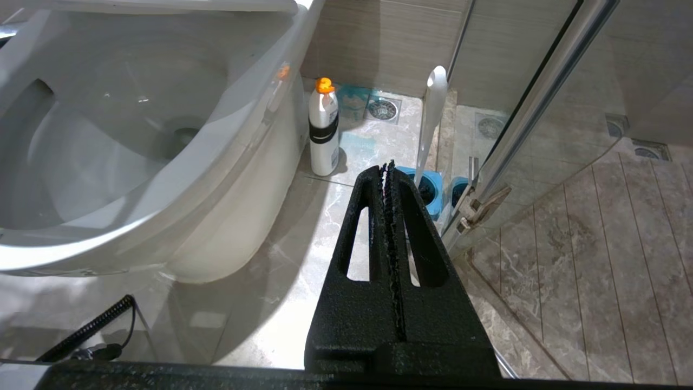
Comparing the white bottle seen at (324, 130) with the toilet bowl seen at (98, 136), the nearer to the camera is the toilet bowl.
Edge to edge, the white bottle seen at (324, 130) spans 0.058m.
